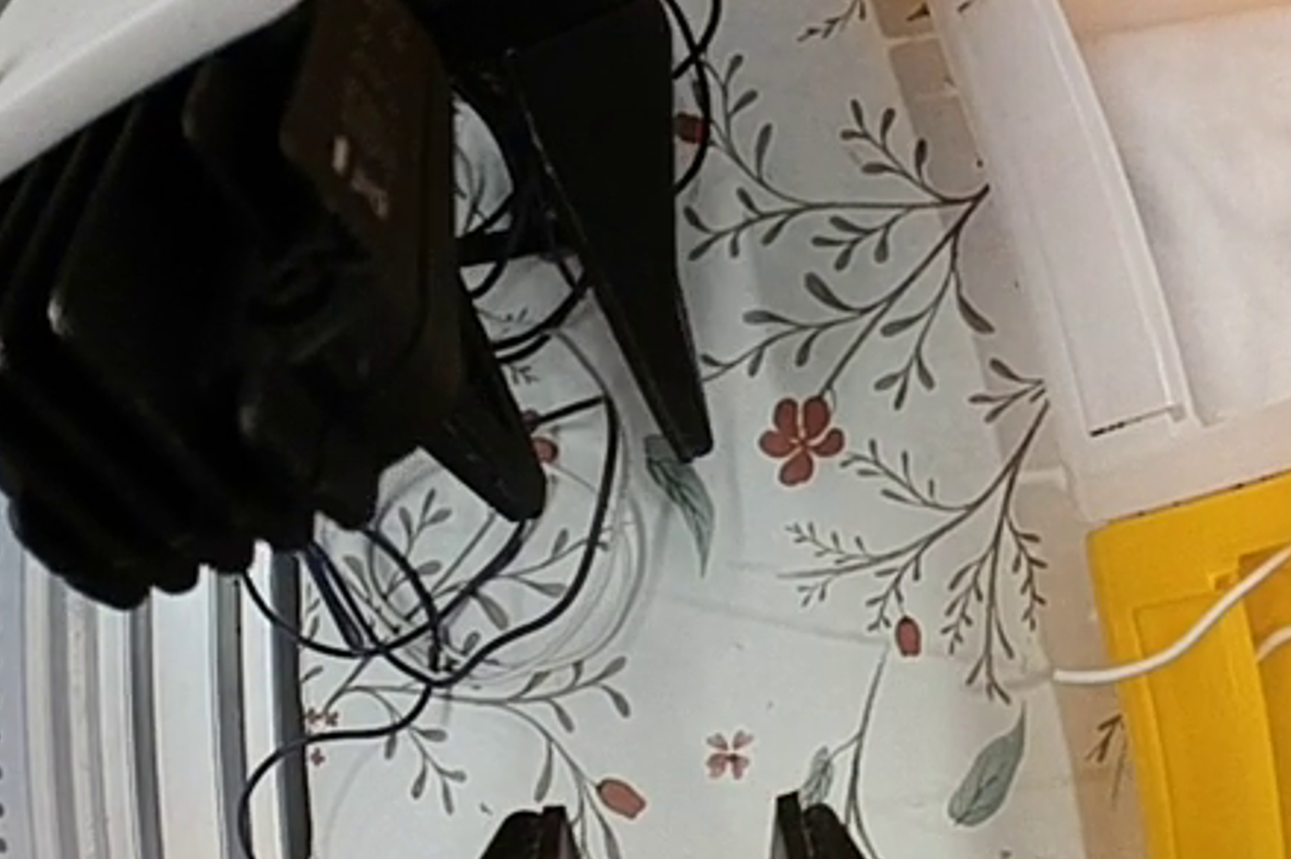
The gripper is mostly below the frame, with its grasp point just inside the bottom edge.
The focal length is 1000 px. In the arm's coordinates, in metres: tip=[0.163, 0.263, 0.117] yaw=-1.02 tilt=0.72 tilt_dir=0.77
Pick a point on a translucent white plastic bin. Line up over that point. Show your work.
Translucent white plastic bin: at (1266, 36)
Going straight down, the gripper lands at: (762, 720)
Offset right in the image: about 0.135 m
Offset up in the image: about 0.149 m
Image right, in the arm's axes = (cos(yaw), sin(yaw)) = (cos(-1.02), sin(-1.02)) = (0.523, -0.852)
Image up, in the arm's axes = (-sin(yaw), cos(yaw)) = (0.852, 0.523)
Move = offset right * image right + offset up * image up = 0.135 * (0.523, -0.852) + 0.149 * (0.852, 0.523) = (0.198, -0.037) m
Goal = tip + move = (0.163, 0.263) + (0.198, -0.037) = (0.361, 0.226) m
Length of the move = sqrt(0.198^2 + (-0.037)^2) = 0.201 m
Lined up already (within 0.02 m)? 0.201 >= 0.02, so no
